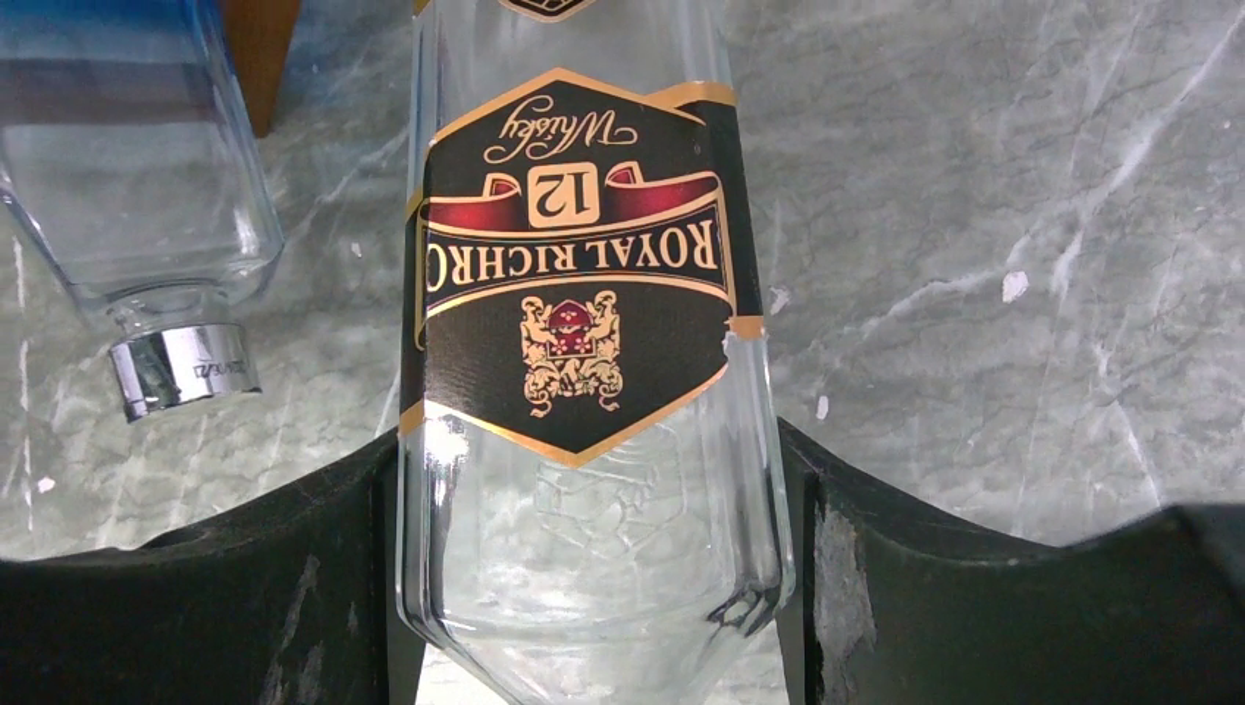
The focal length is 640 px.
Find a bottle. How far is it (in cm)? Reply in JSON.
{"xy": [598, 561], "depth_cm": 9.6}
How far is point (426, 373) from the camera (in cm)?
10.3
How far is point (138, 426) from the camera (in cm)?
26.8
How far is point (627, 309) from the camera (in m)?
0.104
